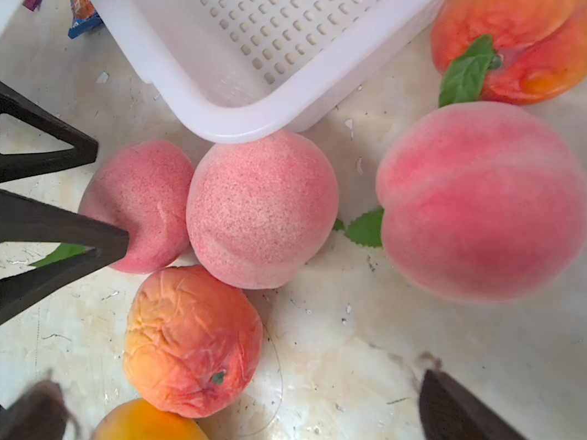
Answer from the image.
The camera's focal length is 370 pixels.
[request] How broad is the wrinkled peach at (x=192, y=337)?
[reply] around 7.0 cm
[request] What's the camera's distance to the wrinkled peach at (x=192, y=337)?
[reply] around 17.7 cm
